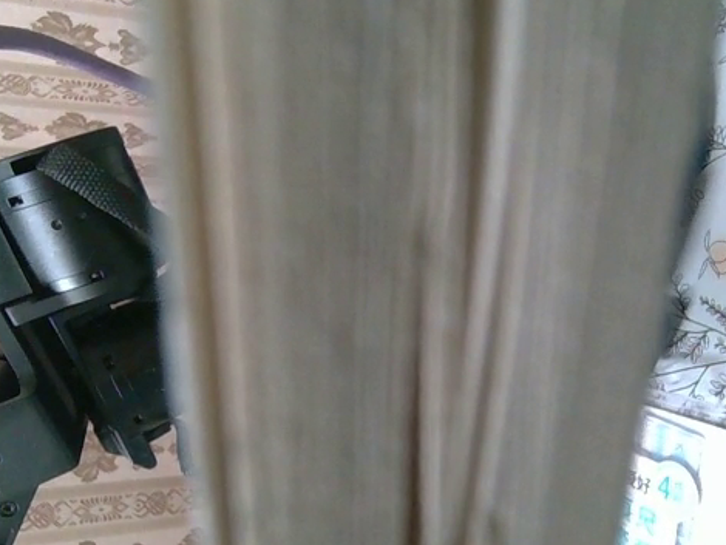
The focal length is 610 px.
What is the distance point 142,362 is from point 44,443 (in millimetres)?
47

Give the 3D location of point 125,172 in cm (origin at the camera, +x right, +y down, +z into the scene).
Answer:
(-9.2, -3.9, 24.0)

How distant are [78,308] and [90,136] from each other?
0.066 metres

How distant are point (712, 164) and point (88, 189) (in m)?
0.241

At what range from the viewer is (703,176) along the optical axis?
0.239 m

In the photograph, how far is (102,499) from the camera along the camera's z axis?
77.7 cm

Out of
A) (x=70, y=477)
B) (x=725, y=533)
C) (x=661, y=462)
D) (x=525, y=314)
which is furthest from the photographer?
(x=70, y=477)

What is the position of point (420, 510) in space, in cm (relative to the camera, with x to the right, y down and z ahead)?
(0.5, 2.2, 5.5)

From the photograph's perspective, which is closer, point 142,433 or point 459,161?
point 459,161

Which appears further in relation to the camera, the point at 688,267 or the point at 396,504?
the point at 688,267

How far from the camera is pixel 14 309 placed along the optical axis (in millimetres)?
233

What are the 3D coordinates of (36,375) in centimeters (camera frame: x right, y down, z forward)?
(-12.5, 4.0, 23.3)

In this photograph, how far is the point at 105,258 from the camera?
23.5 cm

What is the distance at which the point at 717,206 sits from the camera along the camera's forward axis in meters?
0.232

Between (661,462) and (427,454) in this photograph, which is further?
(661,462)

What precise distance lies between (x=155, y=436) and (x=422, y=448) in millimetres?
232

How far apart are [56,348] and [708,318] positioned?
264mm

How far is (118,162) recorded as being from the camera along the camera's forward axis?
23.7cm

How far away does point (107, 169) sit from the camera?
0.233 meters

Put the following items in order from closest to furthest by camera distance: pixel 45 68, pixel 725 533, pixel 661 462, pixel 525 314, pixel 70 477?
1. pixel 525 314
2. pixel 725 533
3. pixel 661 462
4. pixel 45 68
5. pixel 70 477

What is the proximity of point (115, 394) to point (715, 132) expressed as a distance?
0.861 ft

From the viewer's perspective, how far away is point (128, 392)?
24.7cm

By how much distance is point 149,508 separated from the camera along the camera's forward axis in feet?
2.582
